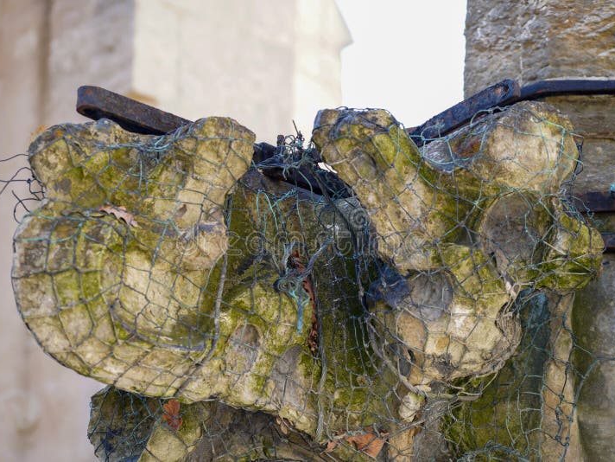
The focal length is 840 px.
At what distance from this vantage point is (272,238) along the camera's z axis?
5.38 ft

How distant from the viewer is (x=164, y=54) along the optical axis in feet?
12.6

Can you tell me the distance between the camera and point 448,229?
1.50 meters

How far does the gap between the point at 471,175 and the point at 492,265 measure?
0.16 meters

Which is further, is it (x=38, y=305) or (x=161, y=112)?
(x=161, y=112)

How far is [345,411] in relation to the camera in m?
1.59

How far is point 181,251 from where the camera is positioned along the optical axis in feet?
4.53

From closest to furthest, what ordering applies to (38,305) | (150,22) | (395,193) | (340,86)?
(38,305), (395,193), (150,22), (340,86)

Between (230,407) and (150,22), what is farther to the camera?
(150,22)

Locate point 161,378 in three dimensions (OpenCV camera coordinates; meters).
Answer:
(-0.23, 0.24, 1.34)

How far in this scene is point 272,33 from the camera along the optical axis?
184 inches

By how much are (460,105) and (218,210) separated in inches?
23.6

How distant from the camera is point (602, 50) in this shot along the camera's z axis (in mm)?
2118

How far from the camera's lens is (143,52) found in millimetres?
3741

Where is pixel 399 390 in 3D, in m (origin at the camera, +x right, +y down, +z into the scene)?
(0.17, 0.30, 1.58)

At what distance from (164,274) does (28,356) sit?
9.64ft

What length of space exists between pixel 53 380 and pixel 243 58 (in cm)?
190

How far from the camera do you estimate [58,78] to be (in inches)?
163

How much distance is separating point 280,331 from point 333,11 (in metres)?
3.95

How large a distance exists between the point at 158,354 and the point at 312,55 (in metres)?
3.82

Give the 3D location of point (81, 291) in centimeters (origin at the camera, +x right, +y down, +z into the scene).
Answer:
(-34, 9, 125)

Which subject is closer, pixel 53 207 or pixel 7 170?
pixel 53 207

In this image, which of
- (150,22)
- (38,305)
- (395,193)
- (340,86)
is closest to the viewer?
(38,305)
